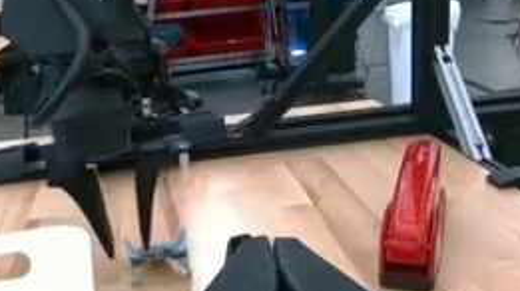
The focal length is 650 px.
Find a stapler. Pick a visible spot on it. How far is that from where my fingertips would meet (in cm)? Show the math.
Where the fingertips would meet: pixel (276, 272), depth ≈ 11.0 cm
Stapler: pixel (417, 206), depth ≈ 48.7 cm
Forward = object depth - fingertip depth = 48.7 - 11.0 = 37.7 cm
Right of the fingertips ≈ 14.2 cm
Down from the fingertips ≈ 1.6 cm
Distance = √(forward² + right² + down²) = √(37.7² + 14.2² + 1.6²) = 40.3 cm
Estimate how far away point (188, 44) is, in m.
4.29
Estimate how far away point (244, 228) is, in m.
0.58
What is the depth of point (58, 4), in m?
0.39
